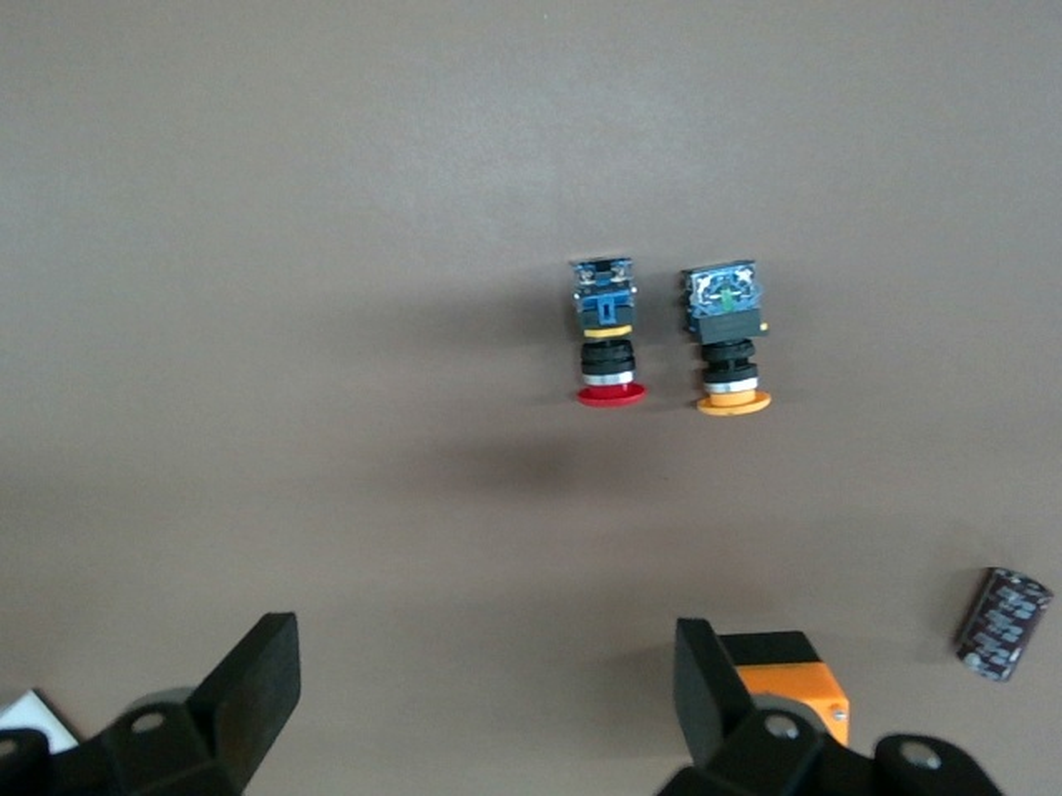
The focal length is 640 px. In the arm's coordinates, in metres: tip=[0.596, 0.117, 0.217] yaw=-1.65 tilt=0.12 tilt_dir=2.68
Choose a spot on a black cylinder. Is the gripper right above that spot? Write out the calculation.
Black cylinder: at (1004, 624)
Going straight down, the gripper lands at: (529, 419)
Error right in the picture ≈ 0.282 m
Error up in the picture ≈ -0.123 m
Picture right, in the arm's axes = (cos(yaw), sin(yaw)) = (cos(-1.65), sin(-1.65)) = (-0.079, -0.997)
Picture up, in the arm's axes = (-sin(yaw), cos(yaw)) = (0.997, -0.079)
Move = error right × picture right + error up × picture up = 0.282 × (-0.079, -0.997) + (-0.123) × (0.997, -0.079) = (-0.145, -0.271) m
New position = tip + move = (0.596, 0.117) + (-0.145, -0.271) = (0.451, -0.154) m
Length of the move = √((-0.145)² + (-0.271)²) = 0.307 m
Lined up (within 0.02 m)? 0.307 ≥ 0.02, so no
